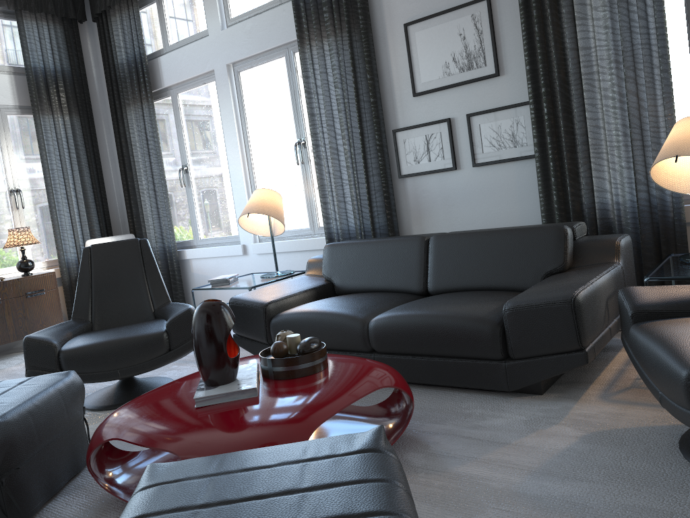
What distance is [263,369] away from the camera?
2.09 m

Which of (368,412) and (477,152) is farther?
(477,152)

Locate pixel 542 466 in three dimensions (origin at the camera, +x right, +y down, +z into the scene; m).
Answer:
(0.59, 0.69, 1.79)

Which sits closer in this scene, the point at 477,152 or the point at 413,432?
the point at 413,432

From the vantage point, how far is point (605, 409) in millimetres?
2139

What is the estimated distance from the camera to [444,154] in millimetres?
3785

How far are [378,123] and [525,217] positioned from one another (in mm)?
1150

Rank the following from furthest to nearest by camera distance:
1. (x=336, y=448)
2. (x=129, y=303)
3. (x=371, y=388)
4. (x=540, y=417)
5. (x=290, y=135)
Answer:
(x=290, y=135) → (x=129, y=303) → (x=540, y=417) → (x=371, y=388) → (x=336, y=448)

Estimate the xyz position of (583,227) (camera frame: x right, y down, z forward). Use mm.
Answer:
(1159, -36, 2906)

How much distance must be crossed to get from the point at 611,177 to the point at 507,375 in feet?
4.51

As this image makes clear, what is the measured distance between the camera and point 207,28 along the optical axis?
498cm

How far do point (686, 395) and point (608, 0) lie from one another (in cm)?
222

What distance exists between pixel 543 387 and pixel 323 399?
3.30ft

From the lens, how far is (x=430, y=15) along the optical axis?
3709 mm

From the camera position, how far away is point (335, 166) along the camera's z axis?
4.18 metres

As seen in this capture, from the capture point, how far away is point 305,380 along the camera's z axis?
2.00m

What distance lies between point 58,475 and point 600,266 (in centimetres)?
231

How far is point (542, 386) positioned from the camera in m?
2.35

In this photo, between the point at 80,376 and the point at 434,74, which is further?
the point at 434,74

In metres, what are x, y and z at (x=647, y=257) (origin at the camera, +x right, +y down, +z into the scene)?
(1.53, 0.11, 3.02)

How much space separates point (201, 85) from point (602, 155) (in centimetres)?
338

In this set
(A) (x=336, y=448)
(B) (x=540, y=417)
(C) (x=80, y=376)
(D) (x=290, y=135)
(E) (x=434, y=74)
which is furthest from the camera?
(D) (x=290, y=135)

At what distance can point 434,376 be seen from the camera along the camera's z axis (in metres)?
2.54
